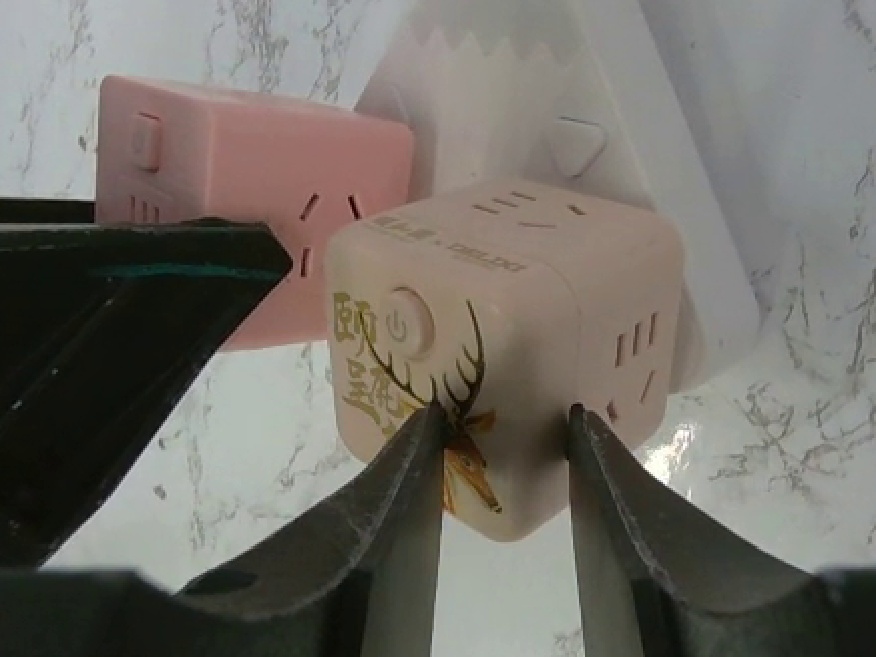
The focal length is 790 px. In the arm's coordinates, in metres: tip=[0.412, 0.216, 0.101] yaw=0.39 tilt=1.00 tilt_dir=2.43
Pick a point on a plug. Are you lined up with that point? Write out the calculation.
Plug: at (509, 302)
Going straight down, the gripper lands at: (506, 428)
Gap right in the image ≈ 0.010 m
Gap up in the image ≈ 0.023 m
Image right, in the arm's axes = (cos(yaw), sin(yaw)) = (cos(0.39), sin(0.39)) = (0.925, 0.380)
Image up, in the arm's axes = (-sin(yaw), cos(yaw)) = (-0.380, 0.925)
Move = gap right × image right + gap up × image up = 0.010 × (0.925, 0.380) + 0.023 × (-0.380, 0.925) = (0.001, 0.025) m
Target = tip + move = (0.412, 0.216) + (0.001, 0.025) = (0.413, 0.241) m
Distance to move = √(0.001² + 0.025²) = 0.025 m
Lined up (within 0.02 m)? 0.025 ≥ 0.02, so no
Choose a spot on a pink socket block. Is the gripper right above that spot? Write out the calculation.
Pink socket block: at (304, 167)
Going straight down, the gripper lands at: (506, 428)
Gap right in the image ≈ -0.061 m
Gap up in the image ≈ 0.056 m
Image right, in the arm's axes = (cos(yaw), sin(yaw)) = (cos(0.39), sin(0.39)) = (0.925, 0.380)
Image up, in the arm's axes = (-sin(yaw), cos(yaw)) = (-0.380, 0.925)
Move = gap right × image right + gap up × image up = -0.061 × (0.925, 0.380) + 0.056 × (-0.380, 0.925) = (-0.078, 0.029) m
Target = tip + move = (0.412, 0.216) + (-0.078, 0.029) = (0.334, 0.245) m
Distance to move = √((-0.078)² + 0.029²) = 0.083 m
Lined up (within 0.02 m)? 0.083 ≥ 0.02, so no
